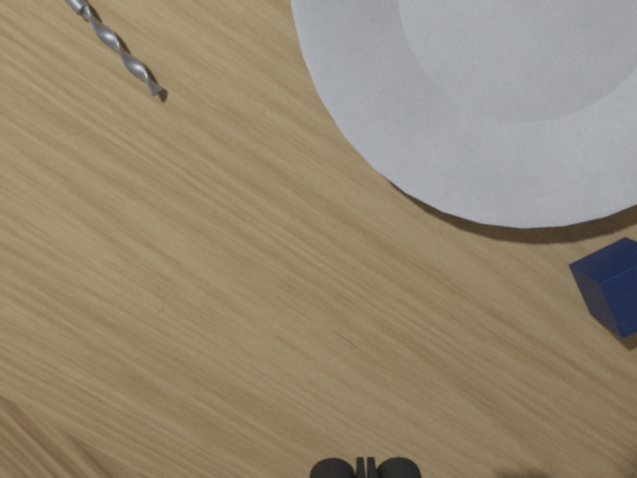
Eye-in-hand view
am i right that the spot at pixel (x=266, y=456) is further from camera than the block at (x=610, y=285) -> yes
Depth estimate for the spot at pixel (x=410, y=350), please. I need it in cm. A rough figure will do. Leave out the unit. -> 26
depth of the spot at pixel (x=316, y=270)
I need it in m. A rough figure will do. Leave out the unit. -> 0.25
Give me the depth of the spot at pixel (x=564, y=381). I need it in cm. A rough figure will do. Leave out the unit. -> 27
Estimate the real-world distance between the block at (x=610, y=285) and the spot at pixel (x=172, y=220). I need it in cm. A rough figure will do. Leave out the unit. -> 20
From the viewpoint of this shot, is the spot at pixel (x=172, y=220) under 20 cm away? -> no
